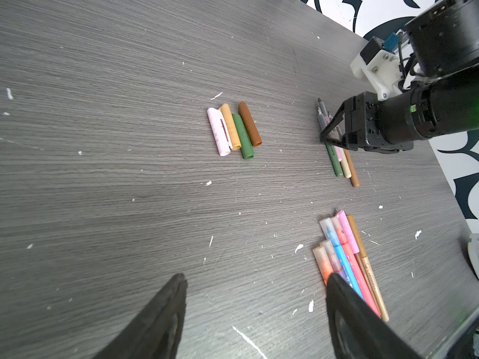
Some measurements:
Check whether the end effector's approach axis comes within 2.8 centimeters of the pink cap at pixel (214, 114).

No.

How far back from the lens is the brown pen at pixel (368, 273)? Tell me briefly.

28.2 centimeters from the camera.

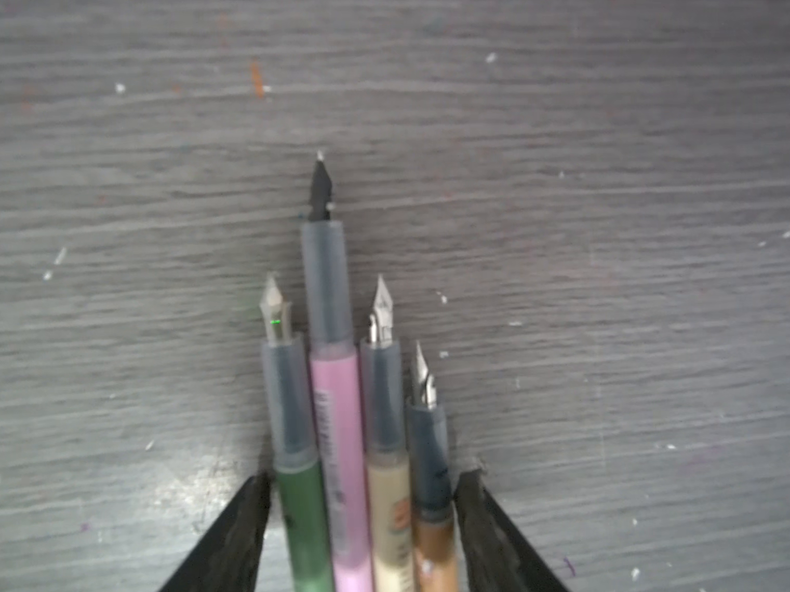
Check whether the end effector's approach axis comes within 4 centimeters of the tan pen at pixel (426, 416).

Yes.

How far back from the lens is the pink pen at pixel (322, 235)? Tell me briefly.

7.8 centimeters from the camera.

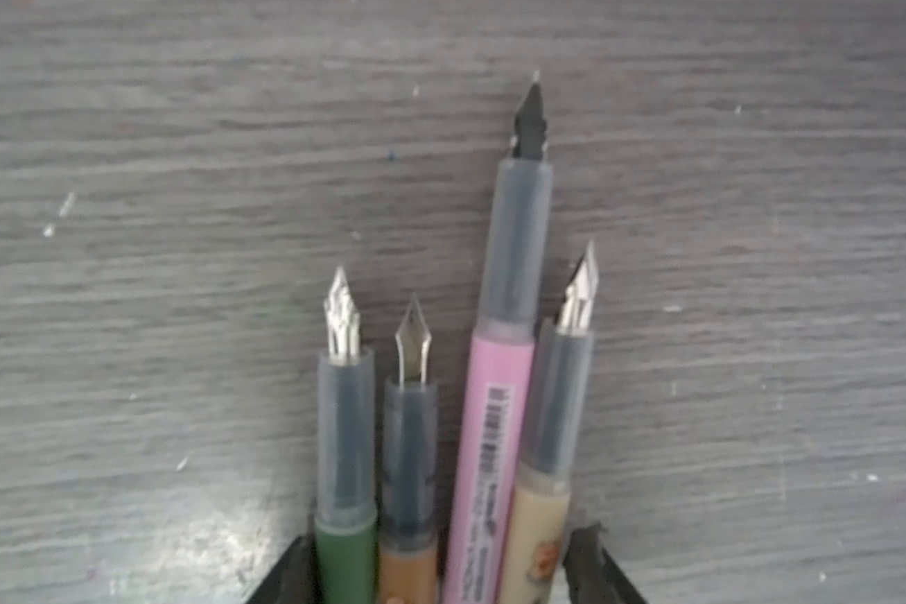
Check whether the end effector's approach axis comes within 2.7 centimeters of the green pen at pixel (346, 374).

No.

How far back from the lens is the green pen at pixel (346, 374)? Tell me briefly.

7.9 centimeters from the camera.

